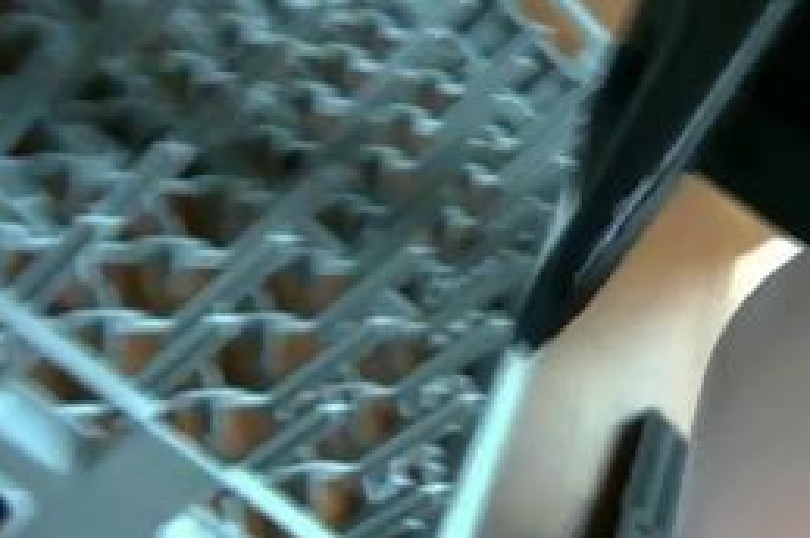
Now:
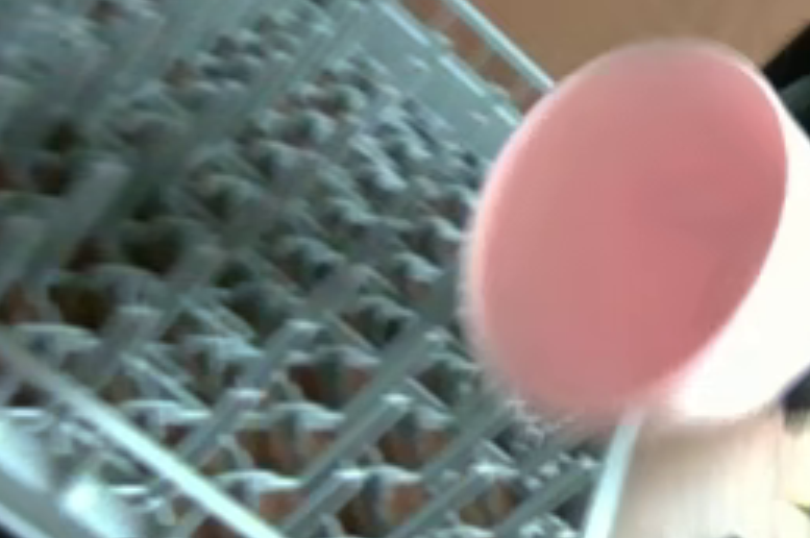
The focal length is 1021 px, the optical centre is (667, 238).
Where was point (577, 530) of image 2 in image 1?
[485, 391]
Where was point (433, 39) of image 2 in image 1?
out of view
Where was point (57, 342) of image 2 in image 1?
out of view
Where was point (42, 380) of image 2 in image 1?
out of view
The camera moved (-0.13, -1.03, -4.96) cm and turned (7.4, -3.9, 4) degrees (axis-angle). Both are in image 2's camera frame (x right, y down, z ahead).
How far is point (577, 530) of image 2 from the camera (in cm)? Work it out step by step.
In image 1: (485, 391)
Lens distortion: small
With the camera's turn undone = (485, 391) rotated by (-7.4, 3.9, -4) degrees = (568, 537)
Parallax in x = 568 - 577 = -9 px, too small to triangulate
Estimated depth ≈ 56.7 cm
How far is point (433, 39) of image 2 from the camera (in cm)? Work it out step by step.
In image 1: out of view, so can't triangulate
Estimated depth ≈ 76.0 cm
